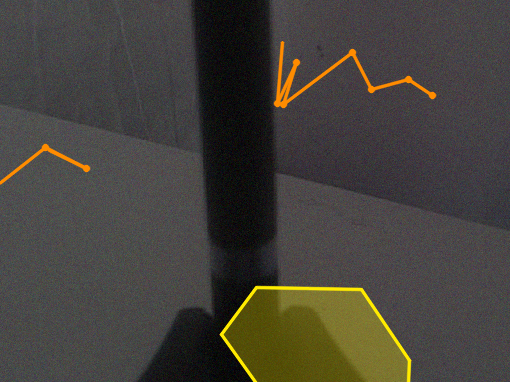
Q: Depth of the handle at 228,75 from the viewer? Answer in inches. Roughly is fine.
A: 3 inches.
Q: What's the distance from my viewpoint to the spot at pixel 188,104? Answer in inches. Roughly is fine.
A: 31 inches.
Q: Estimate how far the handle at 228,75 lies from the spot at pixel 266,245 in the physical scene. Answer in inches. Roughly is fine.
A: 1 inch.
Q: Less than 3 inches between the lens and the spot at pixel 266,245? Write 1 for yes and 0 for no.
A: 0
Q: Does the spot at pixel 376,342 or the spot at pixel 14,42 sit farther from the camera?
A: The spot at pixel 14,42.
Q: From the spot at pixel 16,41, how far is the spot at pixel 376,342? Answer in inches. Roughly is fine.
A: 24 inches.
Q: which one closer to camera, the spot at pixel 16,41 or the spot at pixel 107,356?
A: The spot at pixel 107,356.
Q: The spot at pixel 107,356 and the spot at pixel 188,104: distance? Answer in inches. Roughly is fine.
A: 14 inches.
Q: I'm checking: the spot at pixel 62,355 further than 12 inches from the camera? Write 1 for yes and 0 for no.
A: 1
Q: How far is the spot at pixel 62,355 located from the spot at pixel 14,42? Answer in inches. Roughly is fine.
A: 20 inches.
